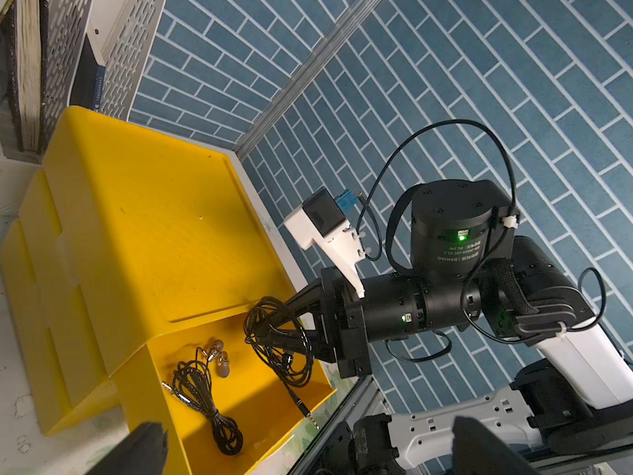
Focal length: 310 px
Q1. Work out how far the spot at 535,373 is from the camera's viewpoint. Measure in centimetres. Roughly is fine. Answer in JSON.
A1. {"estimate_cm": 42}

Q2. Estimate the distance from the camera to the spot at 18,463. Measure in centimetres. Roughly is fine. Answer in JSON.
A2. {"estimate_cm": 27}

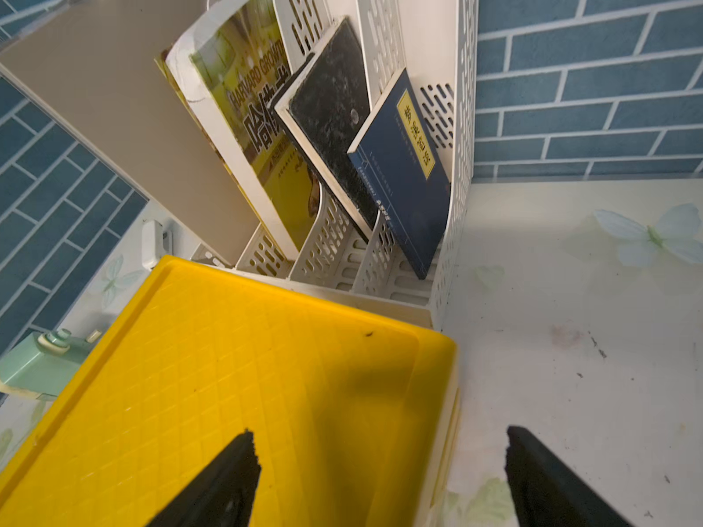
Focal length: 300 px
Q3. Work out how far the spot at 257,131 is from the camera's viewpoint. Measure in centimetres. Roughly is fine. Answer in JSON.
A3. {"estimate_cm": 30}

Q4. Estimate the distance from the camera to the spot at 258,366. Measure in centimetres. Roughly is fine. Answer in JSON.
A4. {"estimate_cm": 14}

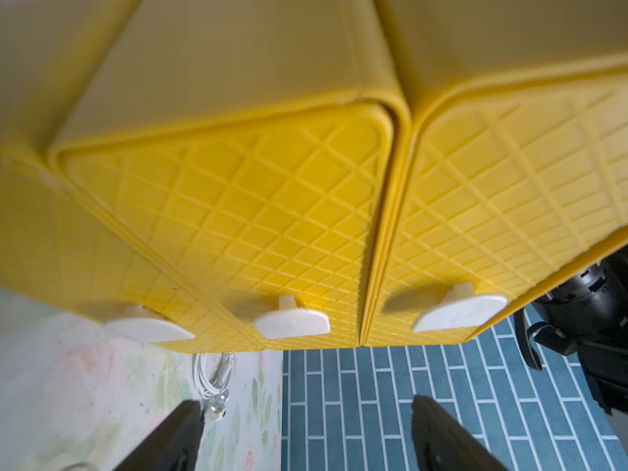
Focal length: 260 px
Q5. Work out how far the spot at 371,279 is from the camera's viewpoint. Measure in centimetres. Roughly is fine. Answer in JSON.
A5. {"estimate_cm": 10}

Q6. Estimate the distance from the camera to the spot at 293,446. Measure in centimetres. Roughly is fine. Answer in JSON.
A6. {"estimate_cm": 55}

